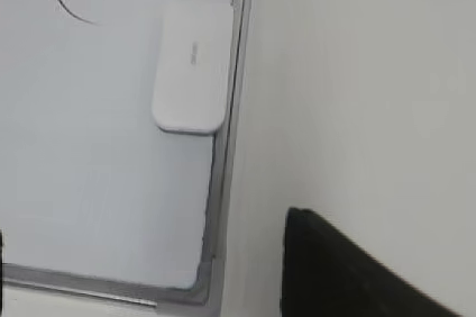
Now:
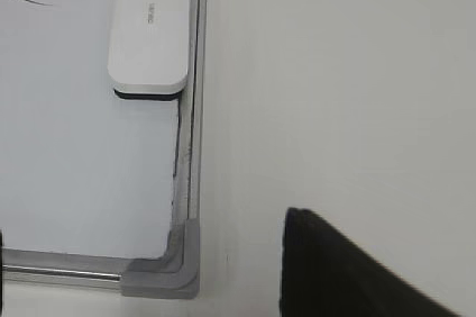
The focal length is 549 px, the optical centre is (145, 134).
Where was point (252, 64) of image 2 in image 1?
[283, 97]
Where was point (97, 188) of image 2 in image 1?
[139, 220]
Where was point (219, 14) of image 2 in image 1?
[258, 38]
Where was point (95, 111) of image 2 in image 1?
[140, 143]
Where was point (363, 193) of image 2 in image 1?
[368, 237]
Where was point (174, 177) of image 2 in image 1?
[206, 213]
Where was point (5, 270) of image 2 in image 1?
[64, 290]
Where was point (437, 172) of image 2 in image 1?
[437, 220]
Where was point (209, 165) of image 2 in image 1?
[236, 201]
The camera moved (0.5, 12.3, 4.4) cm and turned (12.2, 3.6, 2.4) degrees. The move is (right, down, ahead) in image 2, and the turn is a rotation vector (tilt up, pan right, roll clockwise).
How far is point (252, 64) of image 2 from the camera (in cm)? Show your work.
In image 1: (283, 97)
Lens distortion: small
With the camera's turn undone = (283, 97) rotated by (-12.2, -3.6, -2.4) degrees = (248, 209)
Shift in y = 209 − 64 = 145 px
Pixels from centre = 209 − 134 = 75 px
Depth = (focal length × move down − pixels from centre × move ahead) / shift = (549 × 12.3 − 75 × 4.4) / 145 = (6752.7 − 330) / 145 = 6422.7 / 145 = 44.3 cm
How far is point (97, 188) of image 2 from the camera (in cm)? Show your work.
In image 1: (139, 220)
Lens distortion: small
With the camera's turn undone = (139, 220) rotated by (-12.2, -3.6, -2.4) degrees = (109, 347)
Shift in y = 347 − 188 = 159 px
Pixels from centre = 347 − 134 = 213 px
Depth = (focal length × move down − pixels from centre × move ahead) / shift = (549 × 12.3 − 213 × 4.4) / 159 = (6752.7 − 937.2) / 159 = 5815.5 / 159 = 36.6 cm
